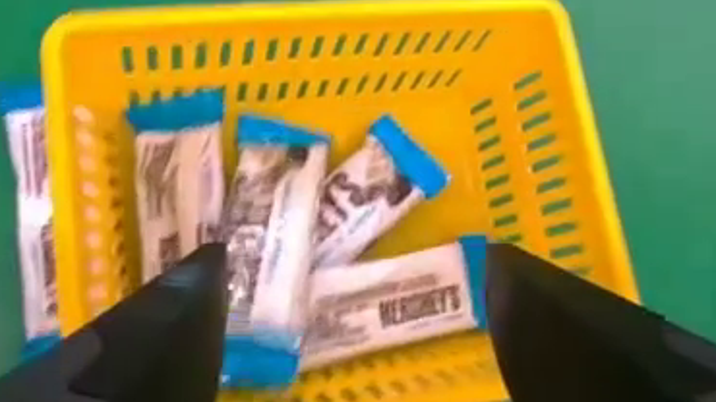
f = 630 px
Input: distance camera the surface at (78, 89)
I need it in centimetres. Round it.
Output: 17cm
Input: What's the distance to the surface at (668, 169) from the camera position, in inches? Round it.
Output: 10in
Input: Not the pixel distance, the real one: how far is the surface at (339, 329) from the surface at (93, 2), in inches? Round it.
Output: 6in
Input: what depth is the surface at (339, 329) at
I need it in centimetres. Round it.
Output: 20cm
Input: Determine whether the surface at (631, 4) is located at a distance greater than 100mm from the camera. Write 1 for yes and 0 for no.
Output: 1
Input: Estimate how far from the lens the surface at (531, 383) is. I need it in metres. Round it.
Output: 0.09m
